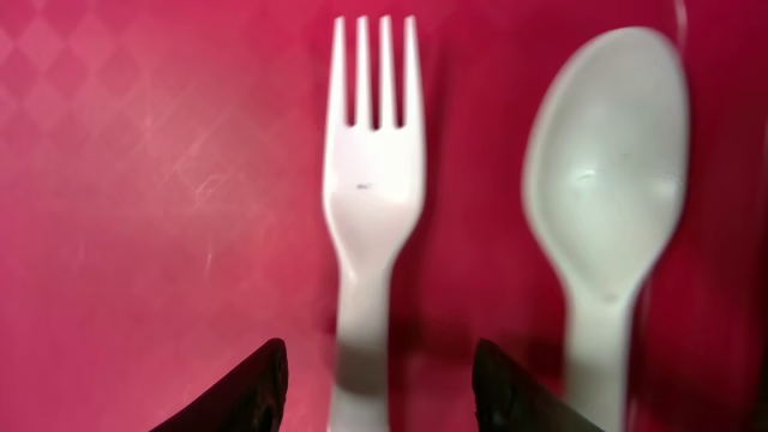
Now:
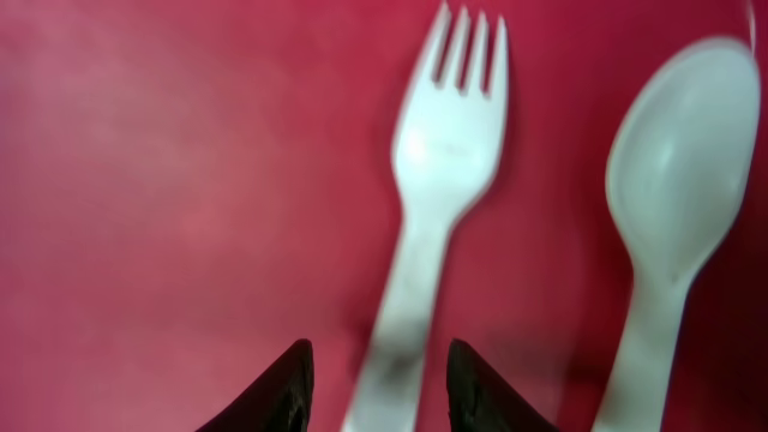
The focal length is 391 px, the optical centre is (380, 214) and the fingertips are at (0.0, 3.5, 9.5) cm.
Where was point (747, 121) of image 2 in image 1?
[672, 114]
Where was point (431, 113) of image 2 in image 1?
[352, 153]
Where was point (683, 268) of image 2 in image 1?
[619, 286]
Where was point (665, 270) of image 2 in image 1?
[600, 291]
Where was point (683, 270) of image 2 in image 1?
[620, 288]
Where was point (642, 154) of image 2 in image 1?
[562, 168]
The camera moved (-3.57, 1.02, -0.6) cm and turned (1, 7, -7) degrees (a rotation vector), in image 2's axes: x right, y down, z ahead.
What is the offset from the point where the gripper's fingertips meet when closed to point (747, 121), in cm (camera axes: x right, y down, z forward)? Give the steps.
Match in image 1: (672, 114)
Lens distortion: small
Corrected for the turn = (672, 114) rotated by (-1, -7, 7) degrees = (611, 159)
Parallax in x = 611 − 747 = -136 px
Pixels from centre = 611 − 380 = 231 px
Depth = (focal length × move right − pixels from centre × move ahead) ÷ parallax = (391 × (-3.57) − 231 × (-0.6)) ÷ (-136) = (-1395.87 − (-138.6)) ÷ (-136) = -1257.27 ÷ (-136) = 9.2 cm
Right of the camera = (x − centre x) × depth ÷ focal length = (747 − 380) × 9.2 ÷ 391 = 8.6 cm
Down from the camera = (y − centre y) × depth ÷ focal length = (121 − 214) × 9.2 ÷ 391 = -2.2 cm
Offset = (right, down, depth) − fingertips = (8.6, -2.2, 9.2) − (0.0, 3.5, 9.5) = (8.6, -5.7, -0.3) cm
Between the fingers? no
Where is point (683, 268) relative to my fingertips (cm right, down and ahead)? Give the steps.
Match in image 1: (619, 286)
Lens distortion: small
Corrected for the turn = (619, 286) rotated by (-1, -7, 7) degrees = (548, 313)
Parallax in x = 548 − 683 = -135 px
Pixels from centre = 548 − 380 = 168 px
Depth = (focal length × move right − pixels from centre × move ahead) ÷ parallax = (391 × (-3.57) − 168 × (-0.6)) ÷ (-135) = (-1395.87 − (-100.8)) ÷ (-135) = -1295.07 ÷ (-135) = 9.6 cm
Right of the camera = (x − centre x) × depth ÷ focal length = (683 − 380) × 9.6 ÷ 391 = 7.4 cm
Down from the camera = (y − centre y) × depth ÷ focal length = (268 − 214) × 9.6 ÷ 391 = 1.3 cm
Offset = (right, down, depth) − fingertips = (7.4, 1.3, 9.6) − (0.0, 3.5, 9.5) = (7.4, -2.2, 0.1) cm
Between the fingers? no
